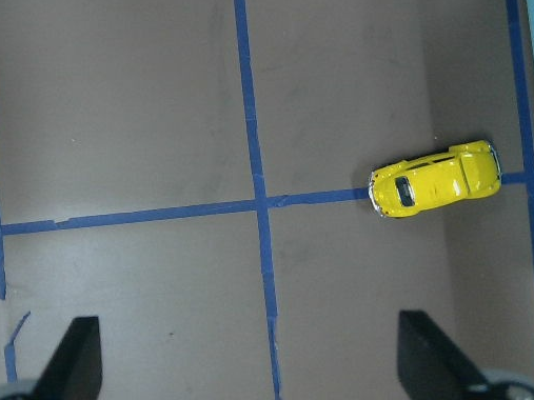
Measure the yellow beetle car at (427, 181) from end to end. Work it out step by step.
Physical span ≈ 11.2 cm
Endpoints: (370, 196), (499, 163)
Span in pixels = √((499 - 370)² + (196 - 163)²) = 133 px
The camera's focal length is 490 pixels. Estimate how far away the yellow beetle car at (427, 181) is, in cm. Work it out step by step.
Distance from the camera = focal length × physical span / span in pixels = 490 × 11.2 / 133 = 41.3 cm
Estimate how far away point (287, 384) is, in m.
0.446
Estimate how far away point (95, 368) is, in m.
0.138
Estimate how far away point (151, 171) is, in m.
0.449
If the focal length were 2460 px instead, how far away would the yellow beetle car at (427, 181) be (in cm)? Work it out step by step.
Distance from the camera = focal length × physical span / span in pixels = 2460 × 11.2 / 133 = 207.2 cm
